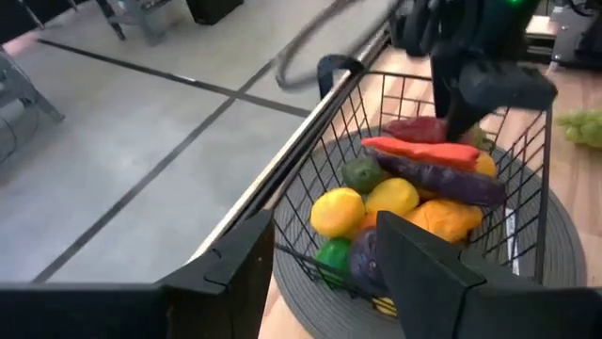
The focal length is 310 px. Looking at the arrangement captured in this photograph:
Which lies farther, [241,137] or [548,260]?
[241,137]

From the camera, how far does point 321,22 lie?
8.893 ft

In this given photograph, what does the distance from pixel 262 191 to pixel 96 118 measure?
2.433 meters

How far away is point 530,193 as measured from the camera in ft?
1.280

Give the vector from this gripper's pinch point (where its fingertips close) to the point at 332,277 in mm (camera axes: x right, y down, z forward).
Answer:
(22, 94, 217)

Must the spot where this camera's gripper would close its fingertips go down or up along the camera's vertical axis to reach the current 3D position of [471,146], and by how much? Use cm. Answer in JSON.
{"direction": "up", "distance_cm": 5.0}

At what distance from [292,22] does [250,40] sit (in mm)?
439

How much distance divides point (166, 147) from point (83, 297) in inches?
82.18

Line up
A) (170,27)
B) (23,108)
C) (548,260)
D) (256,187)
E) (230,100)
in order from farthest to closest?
(170,27) > (23,108) > (230,100) > (256,187) > (548,260)

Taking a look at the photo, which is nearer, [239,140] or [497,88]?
[497,88]

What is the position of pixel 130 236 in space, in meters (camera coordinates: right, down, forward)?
(-0.872, 0.326, 1.527)

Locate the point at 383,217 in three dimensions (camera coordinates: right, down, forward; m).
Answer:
(0.026, 0.015, 0.100)

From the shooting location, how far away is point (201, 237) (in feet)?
4.744

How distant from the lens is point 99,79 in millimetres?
2724

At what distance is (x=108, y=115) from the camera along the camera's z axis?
7.578 ft

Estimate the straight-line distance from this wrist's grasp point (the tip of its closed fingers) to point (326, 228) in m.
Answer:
0.222

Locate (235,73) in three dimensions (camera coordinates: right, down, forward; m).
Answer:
(-0.528, -0.769, 2.382)

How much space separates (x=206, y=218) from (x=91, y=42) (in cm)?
307.8

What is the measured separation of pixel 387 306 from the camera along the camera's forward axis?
12.17 inches

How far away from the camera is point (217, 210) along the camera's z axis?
1539 mm

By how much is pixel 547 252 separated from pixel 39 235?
2157 millimetres

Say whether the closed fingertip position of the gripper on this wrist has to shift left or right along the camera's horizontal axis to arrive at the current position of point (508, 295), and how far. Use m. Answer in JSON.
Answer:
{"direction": "right", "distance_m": 0.024}

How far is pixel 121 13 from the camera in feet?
10.524

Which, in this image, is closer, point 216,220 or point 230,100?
point 216,220

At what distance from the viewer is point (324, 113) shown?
554 millimetres

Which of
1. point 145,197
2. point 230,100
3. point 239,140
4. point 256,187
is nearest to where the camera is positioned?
point 256,187

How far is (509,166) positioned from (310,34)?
99.18 inches
